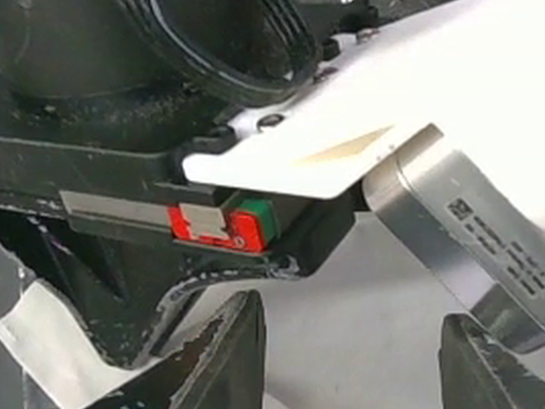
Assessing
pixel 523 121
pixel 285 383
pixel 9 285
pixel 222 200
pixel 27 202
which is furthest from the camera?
pixel 9 285

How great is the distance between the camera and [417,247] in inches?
4.99

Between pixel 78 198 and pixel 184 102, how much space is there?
28 millimetres

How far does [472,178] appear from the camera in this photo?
11.4 centimetres

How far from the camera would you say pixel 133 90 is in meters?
0.15

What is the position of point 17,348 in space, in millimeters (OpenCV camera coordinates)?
(-101, 58, 328)

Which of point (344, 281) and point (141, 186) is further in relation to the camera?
point (344, 281)

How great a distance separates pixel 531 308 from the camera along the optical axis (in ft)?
0.40

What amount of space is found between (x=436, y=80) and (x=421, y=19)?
0.105 ft

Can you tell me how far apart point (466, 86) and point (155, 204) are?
2.34 inches

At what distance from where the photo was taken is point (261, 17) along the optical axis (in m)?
0.16

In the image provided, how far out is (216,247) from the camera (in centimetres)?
14.5

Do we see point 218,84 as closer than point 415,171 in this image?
No

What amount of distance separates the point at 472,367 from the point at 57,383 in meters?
0.24

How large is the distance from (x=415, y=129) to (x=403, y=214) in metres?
0.01

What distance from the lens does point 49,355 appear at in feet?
1.06

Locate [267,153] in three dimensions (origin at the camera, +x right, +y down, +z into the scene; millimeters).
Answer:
(-1, -8, 131)

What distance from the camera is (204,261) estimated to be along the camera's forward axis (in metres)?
0.17

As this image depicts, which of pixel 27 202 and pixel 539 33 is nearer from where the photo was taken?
pixel 539 33

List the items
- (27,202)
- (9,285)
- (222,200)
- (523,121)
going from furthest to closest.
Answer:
(9,285) → (27,202) → (222,200) → (523,121)

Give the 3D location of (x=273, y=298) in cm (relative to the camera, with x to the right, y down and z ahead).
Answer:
(0.1, 3.6, 30.5)

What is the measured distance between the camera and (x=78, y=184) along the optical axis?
0.15 metres

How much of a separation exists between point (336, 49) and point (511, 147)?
0.192 feet
